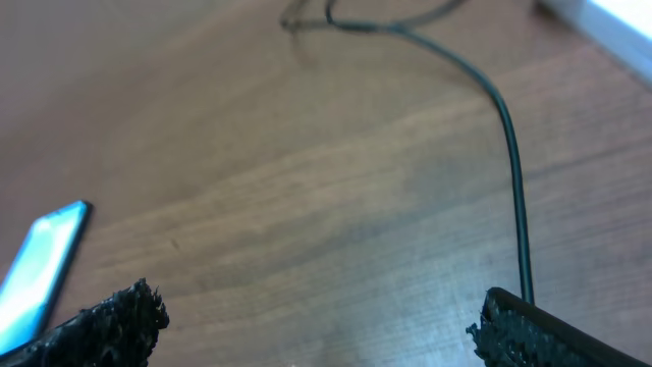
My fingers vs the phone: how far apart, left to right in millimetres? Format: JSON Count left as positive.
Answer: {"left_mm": 250}
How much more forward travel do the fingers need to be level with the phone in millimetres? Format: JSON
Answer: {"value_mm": 146}
